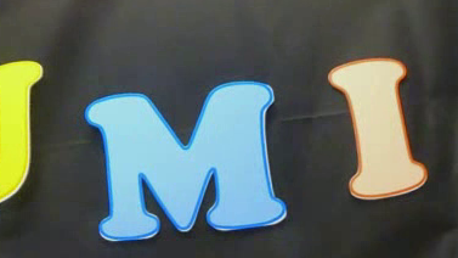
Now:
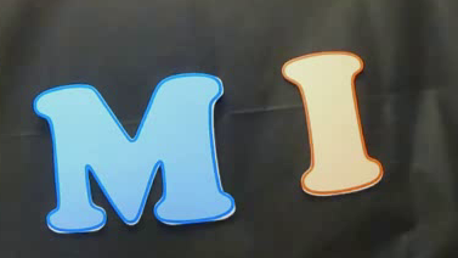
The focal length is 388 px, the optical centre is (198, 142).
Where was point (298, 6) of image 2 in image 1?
[340, 14]
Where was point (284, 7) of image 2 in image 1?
[327, 15]
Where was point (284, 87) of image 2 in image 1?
[331, 93]
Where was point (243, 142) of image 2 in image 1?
[293, 149]
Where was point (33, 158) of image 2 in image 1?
[85, 167]
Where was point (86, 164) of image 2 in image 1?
[140, 173]
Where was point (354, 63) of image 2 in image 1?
[397, 70]
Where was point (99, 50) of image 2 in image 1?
[148, 59]
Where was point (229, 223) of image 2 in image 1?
[280, 228]
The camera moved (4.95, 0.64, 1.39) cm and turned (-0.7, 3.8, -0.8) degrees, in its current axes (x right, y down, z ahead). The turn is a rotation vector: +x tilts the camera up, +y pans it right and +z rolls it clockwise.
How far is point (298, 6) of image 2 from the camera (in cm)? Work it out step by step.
Match in image 1: (340, 14)
Lens distortion: too large to triangulate
Estimated depth: about 71.3 cm
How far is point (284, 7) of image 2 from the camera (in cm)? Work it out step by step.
Match in image 1: (327, 15)
Lens distortion: too large to triangulate
Estimated depth: about 71.1 cm
